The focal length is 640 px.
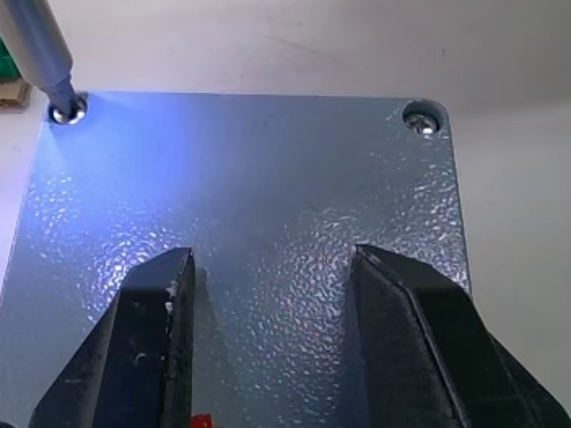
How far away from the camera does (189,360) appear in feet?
0.285

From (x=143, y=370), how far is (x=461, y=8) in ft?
0.666

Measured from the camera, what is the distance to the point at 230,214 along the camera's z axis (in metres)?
0.111

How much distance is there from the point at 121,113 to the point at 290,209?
37mm

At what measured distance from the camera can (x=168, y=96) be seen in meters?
0.122

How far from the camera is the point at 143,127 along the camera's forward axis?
118mm

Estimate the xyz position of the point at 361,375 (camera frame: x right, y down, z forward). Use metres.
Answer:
(0.011, 0.024, 0.098)

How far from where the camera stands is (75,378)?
6.7 cm

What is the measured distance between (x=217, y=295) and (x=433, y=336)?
0.136 feet

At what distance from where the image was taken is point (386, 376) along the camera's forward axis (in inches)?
3.31

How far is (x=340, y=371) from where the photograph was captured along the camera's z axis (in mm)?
99

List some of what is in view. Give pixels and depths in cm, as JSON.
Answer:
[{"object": "lid", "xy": [244, 249], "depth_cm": 10.8}]

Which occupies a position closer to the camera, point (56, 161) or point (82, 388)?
point (82, 388)

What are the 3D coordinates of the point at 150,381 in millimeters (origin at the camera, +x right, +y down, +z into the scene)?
(-14, 17, 65)

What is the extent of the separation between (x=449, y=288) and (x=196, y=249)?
0.145 ft

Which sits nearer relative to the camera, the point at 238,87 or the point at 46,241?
the point at 46,241

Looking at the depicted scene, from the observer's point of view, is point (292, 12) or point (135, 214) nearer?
point (135, 214)

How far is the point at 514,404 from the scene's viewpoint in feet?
0.217
